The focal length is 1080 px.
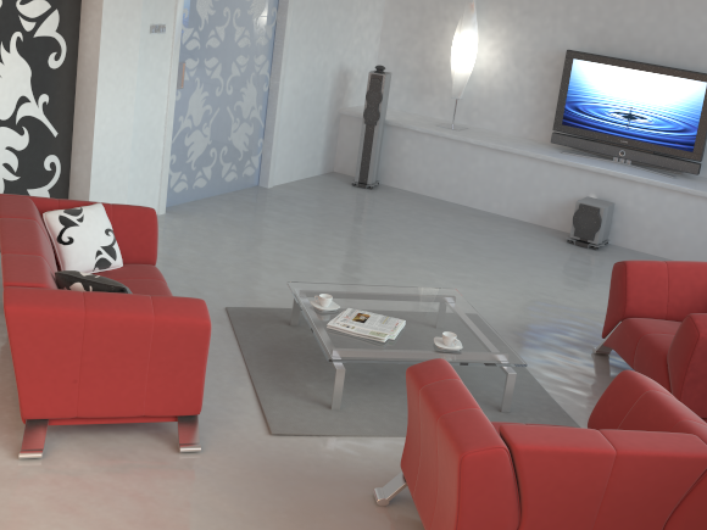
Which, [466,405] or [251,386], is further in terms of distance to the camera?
[251,386]

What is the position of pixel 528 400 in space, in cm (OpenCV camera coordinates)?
(97, 75, 611)

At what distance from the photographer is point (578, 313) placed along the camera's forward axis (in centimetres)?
766

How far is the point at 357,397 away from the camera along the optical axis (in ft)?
19.2

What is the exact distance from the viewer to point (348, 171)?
426 inches

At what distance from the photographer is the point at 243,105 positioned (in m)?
9.41

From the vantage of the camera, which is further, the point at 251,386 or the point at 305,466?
the point at 251,386

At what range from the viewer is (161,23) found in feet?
26.4

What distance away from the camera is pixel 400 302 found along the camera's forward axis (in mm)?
6513

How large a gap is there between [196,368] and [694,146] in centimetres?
589

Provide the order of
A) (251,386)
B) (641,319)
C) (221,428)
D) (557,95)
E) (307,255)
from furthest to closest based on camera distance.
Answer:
(557,95) → (307,255) → (641,319) → (251,386) → (221,428)

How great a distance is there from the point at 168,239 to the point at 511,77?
404cm

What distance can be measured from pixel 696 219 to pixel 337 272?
3.31 metres

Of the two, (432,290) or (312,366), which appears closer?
(312,366)

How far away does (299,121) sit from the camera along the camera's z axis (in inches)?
397

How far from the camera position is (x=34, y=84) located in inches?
281

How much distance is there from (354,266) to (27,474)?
147 inches

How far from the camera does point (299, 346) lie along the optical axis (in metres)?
6.40

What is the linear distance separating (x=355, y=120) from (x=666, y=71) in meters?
3.00

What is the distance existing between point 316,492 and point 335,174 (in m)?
6.20

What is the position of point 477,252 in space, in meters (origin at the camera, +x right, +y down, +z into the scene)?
(1.00, -0.10, 8.78)

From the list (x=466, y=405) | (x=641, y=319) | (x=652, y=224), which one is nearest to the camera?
(x=466, y=405)

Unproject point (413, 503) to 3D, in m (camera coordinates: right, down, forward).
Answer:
(0.27, 1.06, 4.89)
